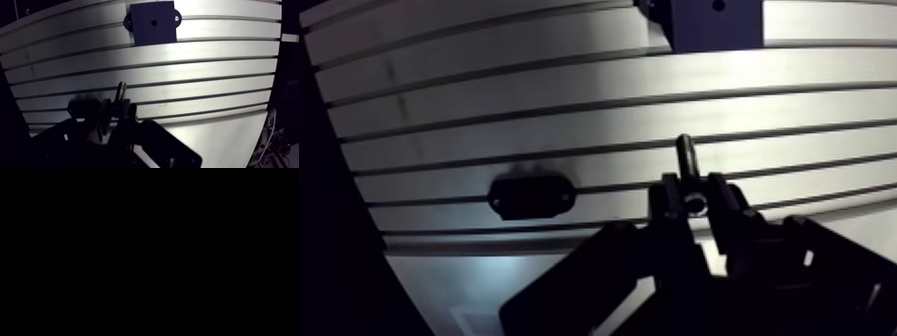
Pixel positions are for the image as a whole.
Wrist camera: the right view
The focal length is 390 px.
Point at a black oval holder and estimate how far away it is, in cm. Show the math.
Position in the image: (532, 196)
Opposite edges: (531, 177), (533, 218)
Apparent size = sqrt((533 - 531)^2 + (218 - 177)^2) = 41 px
True size ≈ 4.7 cm
Depth = focal length * true size / apparent size = 390 * 4.7 / 41 = 44.7 cm
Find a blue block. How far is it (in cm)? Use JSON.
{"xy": [688, 18], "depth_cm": 28.2}
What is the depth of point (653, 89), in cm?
38.1
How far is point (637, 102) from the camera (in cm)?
39.4
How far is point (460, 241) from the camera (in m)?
0.47
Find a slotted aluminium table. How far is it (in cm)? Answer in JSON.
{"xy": [823, 88], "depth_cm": 38.4}
